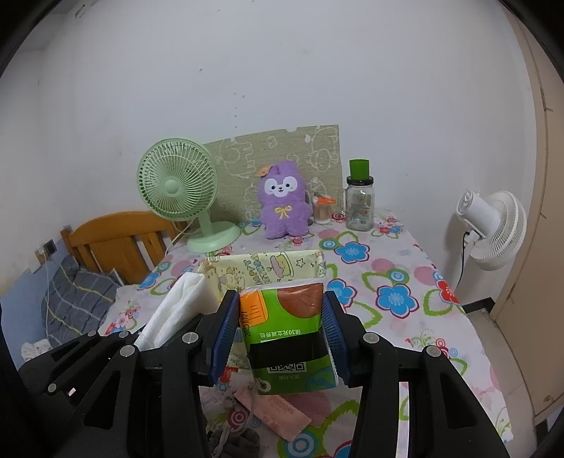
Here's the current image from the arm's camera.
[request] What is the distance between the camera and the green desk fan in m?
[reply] 0.454 m
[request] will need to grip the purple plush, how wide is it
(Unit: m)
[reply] 0.124 m
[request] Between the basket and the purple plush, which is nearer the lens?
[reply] The basket
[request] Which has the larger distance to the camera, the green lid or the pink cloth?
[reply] The green lid
